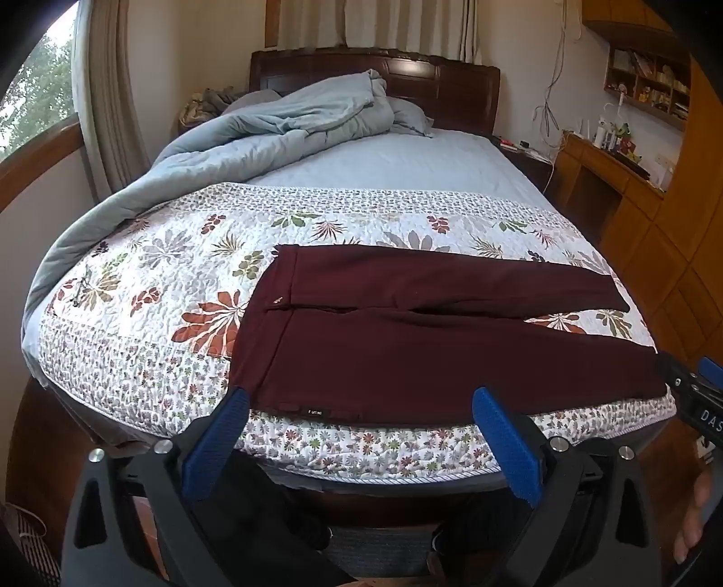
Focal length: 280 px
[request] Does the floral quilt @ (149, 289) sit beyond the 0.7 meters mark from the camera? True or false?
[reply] False
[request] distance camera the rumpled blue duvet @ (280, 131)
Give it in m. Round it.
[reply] Around 0.92 meters
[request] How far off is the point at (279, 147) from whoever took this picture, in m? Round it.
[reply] Around 0.86 meters
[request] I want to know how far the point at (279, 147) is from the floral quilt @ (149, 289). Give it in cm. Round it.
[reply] Around 71 centimeters
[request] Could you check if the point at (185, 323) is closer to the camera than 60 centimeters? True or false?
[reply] True
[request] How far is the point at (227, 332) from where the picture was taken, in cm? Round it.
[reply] Around 39 centimeters
